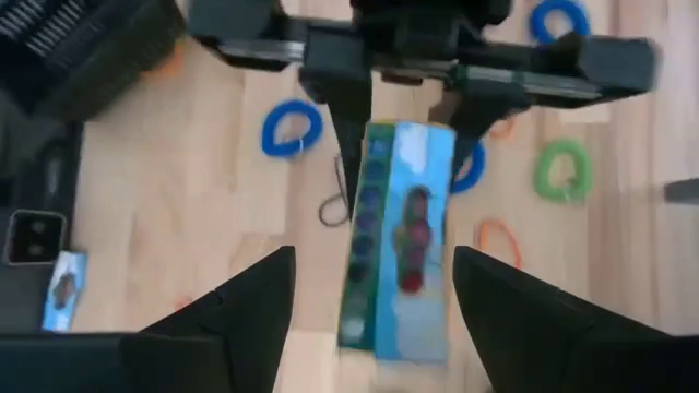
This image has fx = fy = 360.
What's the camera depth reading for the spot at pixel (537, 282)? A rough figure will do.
~81 mm
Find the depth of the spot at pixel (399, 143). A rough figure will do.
~106 mm
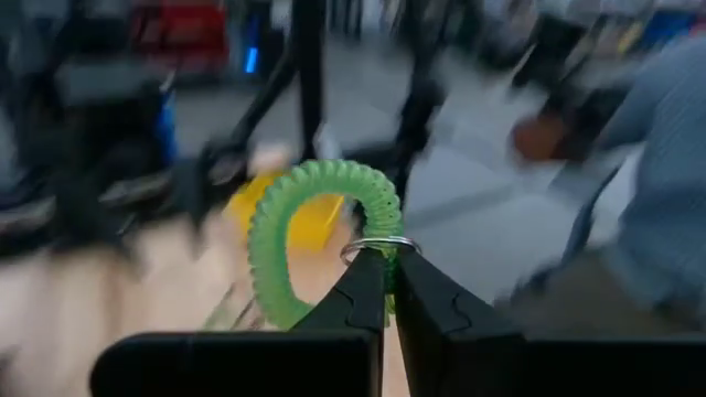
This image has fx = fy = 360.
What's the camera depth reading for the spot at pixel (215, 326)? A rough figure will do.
~394 mm
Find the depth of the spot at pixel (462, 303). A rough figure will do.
~68 mm
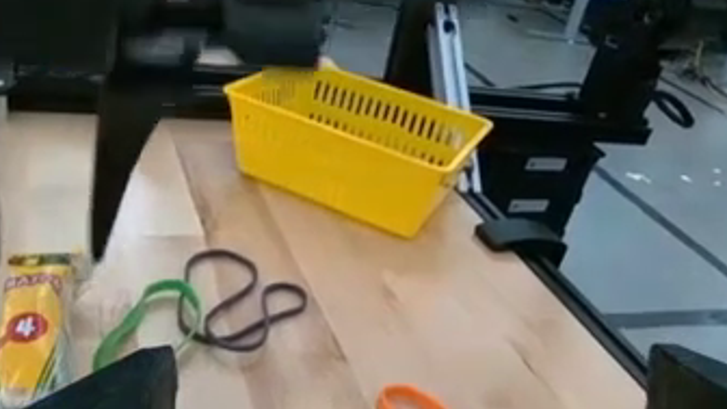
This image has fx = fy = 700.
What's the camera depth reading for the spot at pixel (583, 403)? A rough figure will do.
~331 mm
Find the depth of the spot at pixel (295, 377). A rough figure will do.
~304 mm
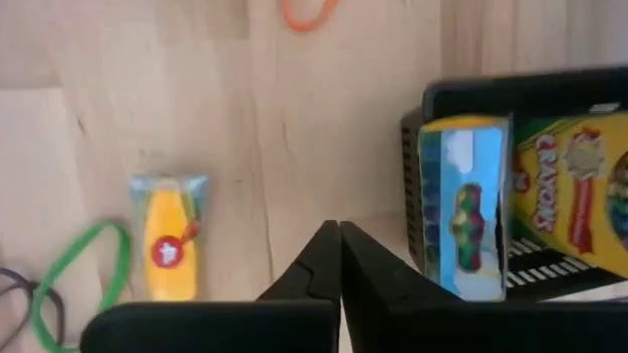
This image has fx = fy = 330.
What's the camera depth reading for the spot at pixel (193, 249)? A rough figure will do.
~155 mm
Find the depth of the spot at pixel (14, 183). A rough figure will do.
~157 mm
